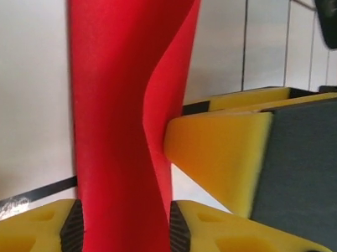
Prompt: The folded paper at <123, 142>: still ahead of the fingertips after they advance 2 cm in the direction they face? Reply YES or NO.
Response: YES

